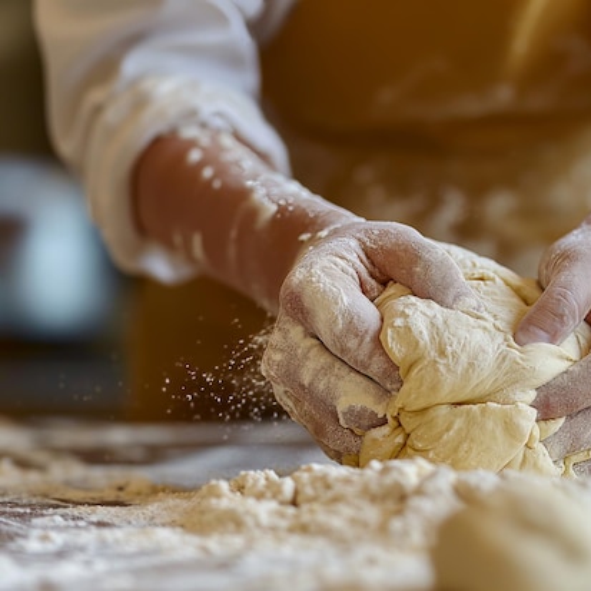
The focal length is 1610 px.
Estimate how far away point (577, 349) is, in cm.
88.3
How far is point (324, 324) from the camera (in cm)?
85.6
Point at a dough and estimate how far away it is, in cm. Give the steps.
Pixel: (468, 375)
Endpoints: (448, 464), (494, 264)
Span in the image = √((494 - 448)² + (464 - 264)²) = 205 px
Actual span ≈ 11.0 cm
Depth = focal length · actual span / span in the image = 1610 · 11.0 / 205 = 86.4 cm
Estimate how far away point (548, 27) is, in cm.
122.0
